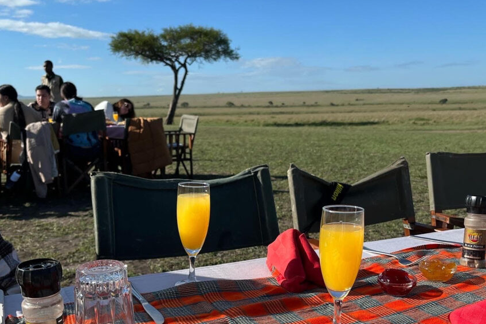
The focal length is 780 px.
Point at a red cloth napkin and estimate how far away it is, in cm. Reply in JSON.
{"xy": [294, 262], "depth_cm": 109.5}
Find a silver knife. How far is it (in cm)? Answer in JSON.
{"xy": [435, 240], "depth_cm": 139.2}
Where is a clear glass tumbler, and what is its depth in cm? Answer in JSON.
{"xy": [104, 315], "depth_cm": 95.8}
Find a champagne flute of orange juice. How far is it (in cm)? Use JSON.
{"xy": [340, 262], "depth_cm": 95.5}
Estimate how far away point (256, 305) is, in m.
1.036
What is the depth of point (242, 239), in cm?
159.0
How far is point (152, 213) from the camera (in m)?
1.501
